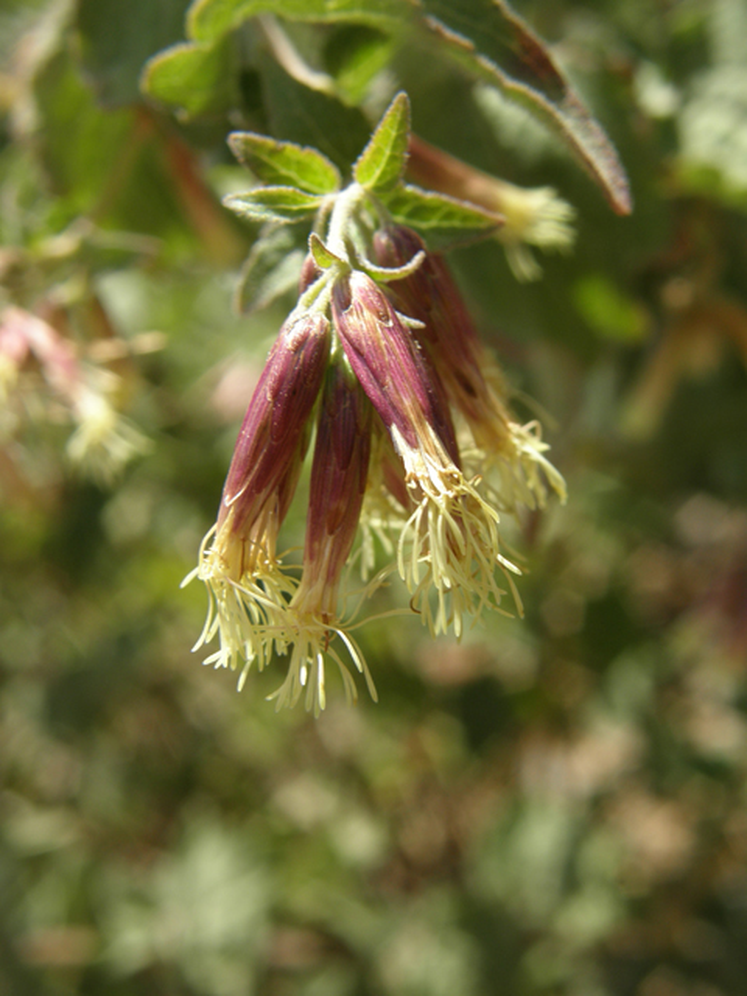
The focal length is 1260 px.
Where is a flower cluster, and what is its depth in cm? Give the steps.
Pixel: (369, 459)
Opposite edges: (308, 707), (420, 240)
Span in the image = √((420 - 308)² + (707 - 240)²) = 480 px
Real span ≈ 2.7 cm
Distance from the camera = focal length × real span / span in the image = 1260 × 2.7 / 480 = 7.1 cm
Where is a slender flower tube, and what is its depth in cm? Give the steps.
Pixel: (425, 458)
Opposite edges: (357, 271), (472, 613)
Span in the image = √((472 - 357)² + (613 - 271)²) = 361 px
Real span ≈ 1.9 cm
Distance from the camera = focal length × real span / span in the image = 1260 × 1.9 / 361 = 6.6 cm
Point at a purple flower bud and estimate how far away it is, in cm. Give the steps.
Pixel: (335, 490)
Opposite edges: (319, 615), (344, 366)
Span in the image = √((344 - 319)² + (615 - 366)²) = 250 px
Real span ≈ 1.4 cm
Distance from the camera = focal length × real span / span in the image = 1260 × 1.4 / 250 = 7.1 cm
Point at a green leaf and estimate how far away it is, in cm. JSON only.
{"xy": [439, 212], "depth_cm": 7.4}
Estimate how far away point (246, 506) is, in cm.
7.0
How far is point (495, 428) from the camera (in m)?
0.08
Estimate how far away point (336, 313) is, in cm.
6.8
